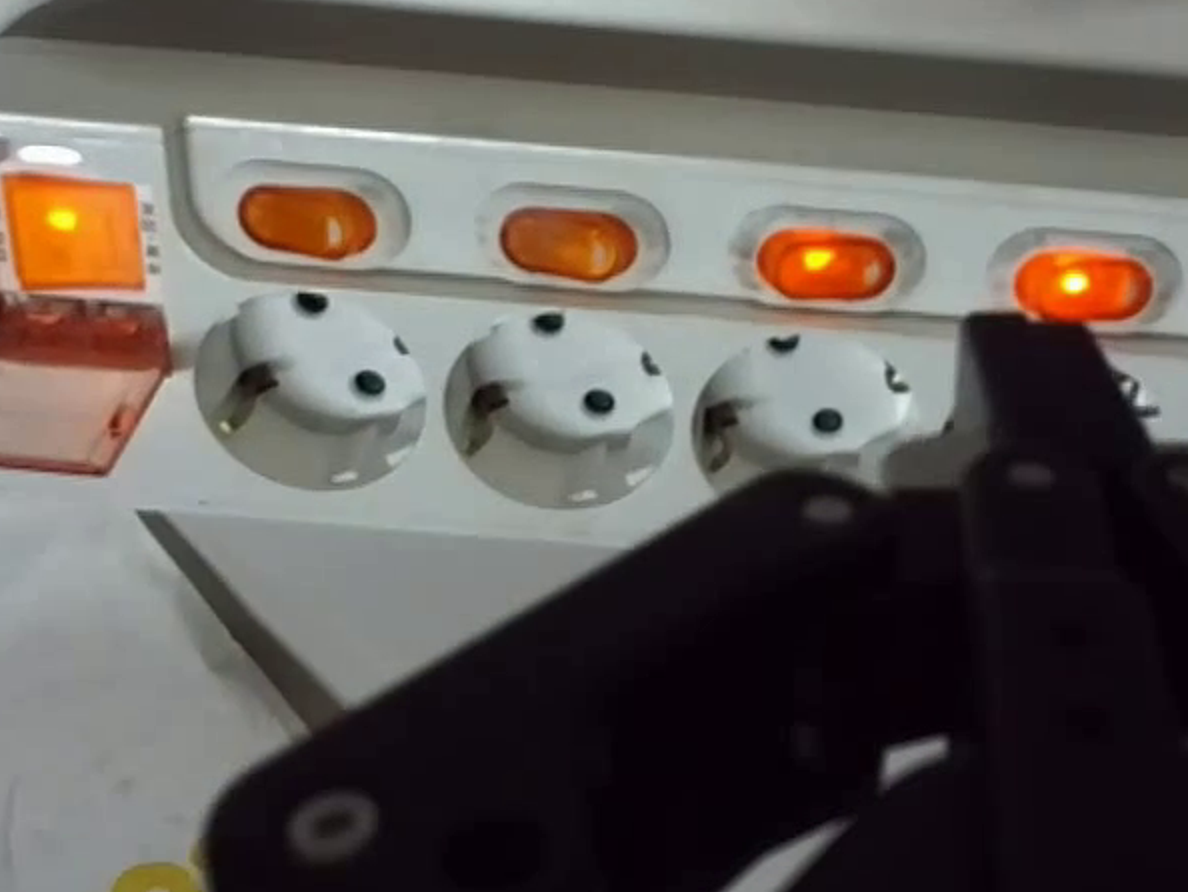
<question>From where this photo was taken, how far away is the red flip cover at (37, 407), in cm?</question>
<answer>Its depth is about 23.6 cm.</answer>
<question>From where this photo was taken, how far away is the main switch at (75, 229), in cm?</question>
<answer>Its depth is about 24.0 cm.</answer>
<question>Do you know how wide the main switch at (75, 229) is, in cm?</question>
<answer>2.2 cm or so.</answer>
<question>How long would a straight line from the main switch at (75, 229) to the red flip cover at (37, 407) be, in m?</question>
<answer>Close to 0.029 m.</answer>
